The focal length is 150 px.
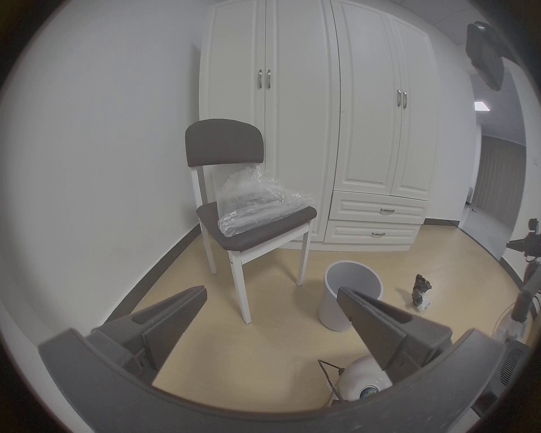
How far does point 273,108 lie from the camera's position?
660 millimetres

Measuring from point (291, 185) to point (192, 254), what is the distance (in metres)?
0.820

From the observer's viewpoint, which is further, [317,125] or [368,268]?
[317,125]

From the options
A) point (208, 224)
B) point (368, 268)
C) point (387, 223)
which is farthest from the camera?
point (387, 223)

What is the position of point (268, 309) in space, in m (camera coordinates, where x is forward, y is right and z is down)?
(0.607, -0.008, 0.427)

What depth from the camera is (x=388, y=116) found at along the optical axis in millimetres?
572

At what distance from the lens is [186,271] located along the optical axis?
802 millimetres

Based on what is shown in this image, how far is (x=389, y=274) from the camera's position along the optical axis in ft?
2.425

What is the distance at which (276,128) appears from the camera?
0.705 meters

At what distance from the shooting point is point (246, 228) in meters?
0.380

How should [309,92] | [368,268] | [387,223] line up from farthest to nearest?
1. [387,223]
2. [309,92]
3. [368,268]

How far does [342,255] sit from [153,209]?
124.4cm

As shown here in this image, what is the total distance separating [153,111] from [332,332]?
55.62 inches

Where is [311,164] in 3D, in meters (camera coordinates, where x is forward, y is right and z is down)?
(0.763, 0.226, -0.292)

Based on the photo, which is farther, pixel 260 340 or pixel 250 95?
pixel 250 95

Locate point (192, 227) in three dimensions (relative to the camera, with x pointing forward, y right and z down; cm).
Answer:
(111.0, -63.4, 8.5)

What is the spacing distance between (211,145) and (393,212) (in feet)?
3.703

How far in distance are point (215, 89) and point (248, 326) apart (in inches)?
47.69

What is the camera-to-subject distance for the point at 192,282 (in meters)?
0.727

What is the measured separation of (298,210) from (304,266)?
0.313 m

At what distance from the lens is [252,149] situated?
0.688 m

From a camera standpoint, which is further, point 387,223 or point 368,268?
point 387,223

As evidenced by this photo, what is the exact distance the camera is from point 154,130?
60.4 centimetres
